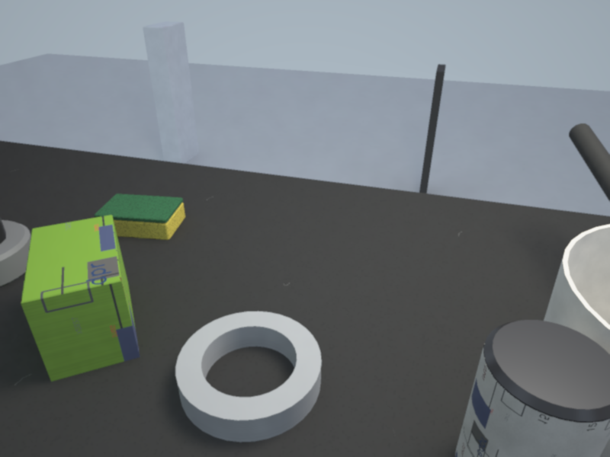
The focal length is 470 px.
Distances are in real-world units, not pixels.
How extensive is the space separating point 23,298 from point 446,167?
2534 mm

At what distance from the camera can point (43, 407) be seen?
0.365 meters

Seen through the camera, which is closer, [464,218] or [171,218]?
[171,218]

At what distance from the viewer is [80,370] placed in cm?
39.2

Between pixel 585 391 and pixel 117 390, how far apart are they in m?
0.329

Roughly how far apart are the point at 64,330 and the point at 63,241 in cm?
8.7

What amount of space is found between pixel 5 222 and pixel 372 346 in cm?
43.8

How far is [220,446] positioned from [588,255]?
32.5 centimetres

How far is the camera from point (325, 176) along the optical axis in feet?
8.330

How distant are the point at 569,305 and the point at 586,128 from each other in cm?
27.7

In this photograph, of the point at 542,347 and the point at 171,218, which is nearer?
the point at 542,347

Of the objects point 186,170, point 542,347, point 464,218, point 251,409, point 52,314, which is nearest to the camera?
point 542,347

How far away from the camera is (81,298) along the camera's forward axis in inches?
14.22

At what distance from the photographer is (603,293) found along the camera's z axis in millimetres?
416

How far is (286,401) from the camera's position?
34.1cm

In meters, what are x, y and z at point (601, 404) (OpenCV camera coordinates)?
(0.149, 0.088, 0.236)

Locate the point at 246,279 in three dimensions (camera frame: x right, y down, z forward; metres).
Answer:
(-0.063, 0.055, 0.508)

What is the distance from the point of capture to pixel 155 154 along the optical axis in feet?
9.176

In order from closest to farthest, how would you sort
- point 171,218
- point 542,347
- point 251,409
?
point 542,347 → point 251,409 → point 171,218

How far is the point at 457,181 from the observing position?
2485 mm

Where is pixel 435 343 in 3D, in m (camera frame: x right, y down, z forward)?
(0.118, 0.104, 0.425)

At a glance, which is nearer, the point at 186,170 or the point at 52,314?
the point at 52,314

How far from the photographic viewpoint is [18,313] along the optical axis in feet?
1.507
